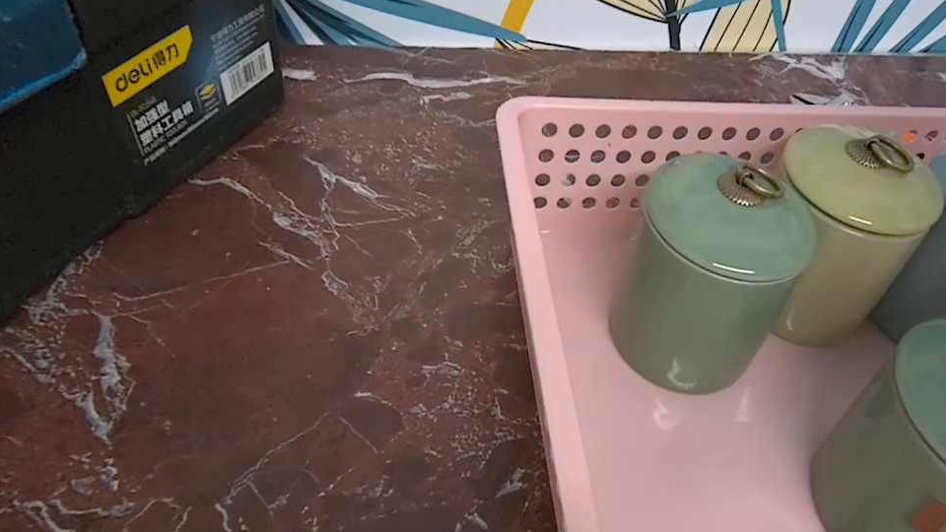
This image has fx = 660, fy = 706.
The olive-green tea canister @ (723,236), length end to end? Measure in centimeters. Return JSON. Answer: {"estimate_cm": 11}
Let's figure out how wide the olive-green tea canister @ (723,236) is. Measure in centimeters. Return JSON. Answer: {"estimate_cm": 7}
